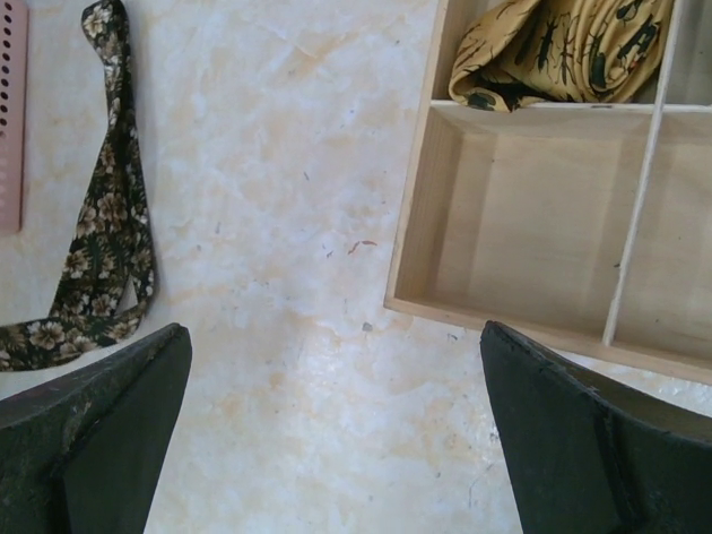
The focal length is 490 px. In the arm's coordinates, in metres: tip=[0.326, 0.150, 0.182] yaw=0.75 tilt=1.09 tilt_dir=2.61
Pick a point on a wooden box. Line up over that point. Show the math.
Wooden box: at (613, 225)
Spot straight below the gripper: (471, 336)
Gap right in the image ≈ 0.080 m
Gap up in the image ≈ 0.058 m
Image right, in the arm's axes = (cos(yaw), sin(yaw)) = (cos(0.75), sin(0.75)) = (0.732, 0.682)
Image up, in the arm's axes = (-sin(yaw), cos(yaw)) = (-0.682, 0.732)
Move = gap right × image right + gap up × image up = 0.080 × (0.732, 0.682) + 0.058 × (-0.682, 0.732) = (0.019, 0.097) m
Goal = tip + move = (0.326, 0.150) + (0.019, 0.097) = (0.345, 0.247) m
Length of the move = √(0.019² + 0.097²) = 0.099 m
Lined up before the move (within 0.02 m)? 0.099 ≥ 0.02, so no
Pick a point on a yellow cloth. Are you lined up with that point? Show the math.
Yellow cloth: at (565, 46)
Spot straight below the gripper: (471, 336)
Gap right in the image ≈ 0.065 m
Gap up in the image ≈ 0.131 m
Image right, in the arm's axes = (cos(yaw), sin(yaw)) = (cos(0.75), sin(0.75)) = (0.732, 0.682)
Image up, in the arm's axes = (-sin(yaw), cos(yaw)) = (-0.682, 0.732)
Move = gap right × image right + gap up × image up = 0.065 × (0.732, 0.682) + 0.131 × (-0.682, 0.732) = (-0.042, 0.140) m
Goal = tip + move = (0.326, 0.150) + (-0.042, 0.140) = (0.284, 0.290) m
Length of the move = √((-0.042)² + 0.140²) = 0.146 m
Lined up (within 0.02 m)? 0.146 ≥ 0.02, so no
